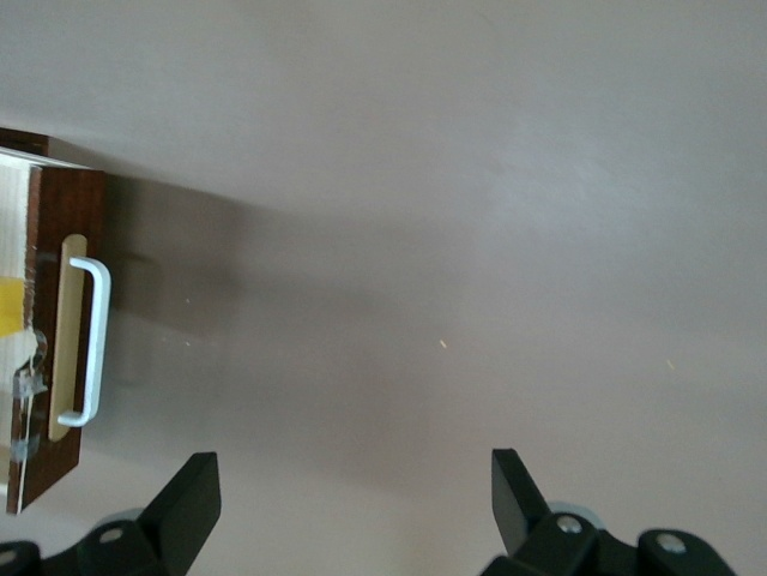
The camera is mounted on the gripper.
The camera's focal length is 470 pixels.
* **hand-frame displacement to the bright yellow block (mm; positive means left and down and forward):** +338, -31, +277
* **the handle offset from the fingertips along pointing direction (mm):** 274
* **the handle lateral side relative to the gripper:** left
